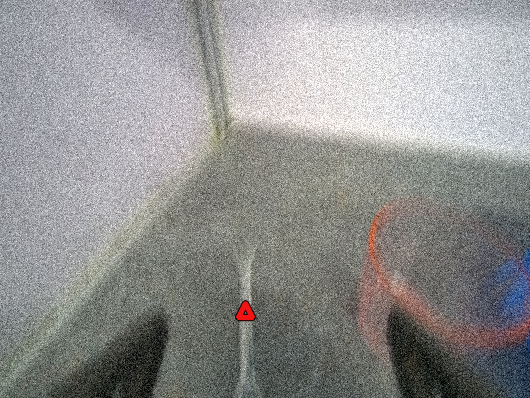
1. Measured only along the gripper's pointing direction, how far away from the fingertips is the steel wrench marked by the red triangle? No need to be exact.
8cm
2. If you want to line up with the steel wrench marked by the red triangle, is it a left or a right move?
left
